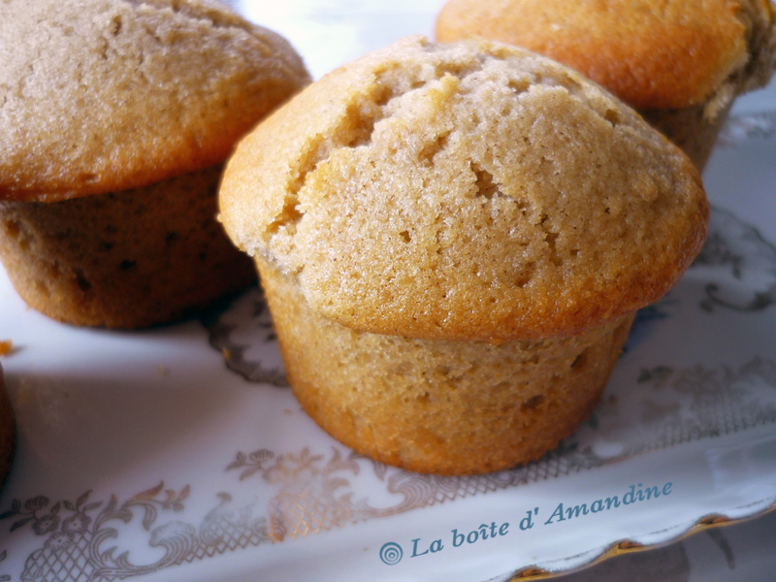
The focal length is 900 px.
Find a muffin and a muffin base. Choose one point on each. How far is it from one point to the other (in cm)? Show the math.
Muffin: at (456, 247), depth ≈ 13.0 cm
Muffin base: at (439, 389), depth ≈ 14.3 cm
Offset in the image plane ≈ 2.2 cm
Depth offset = 14.3 − 13.0 = 1.3 cm
Distance = √(offset in the image plane² + depth offset²) = √(2.2² + 1.3²) = 2.6 cm
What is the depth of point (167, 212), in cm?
17.5
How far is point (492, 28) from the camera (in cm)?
18.9
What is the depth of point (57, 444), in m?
0.160
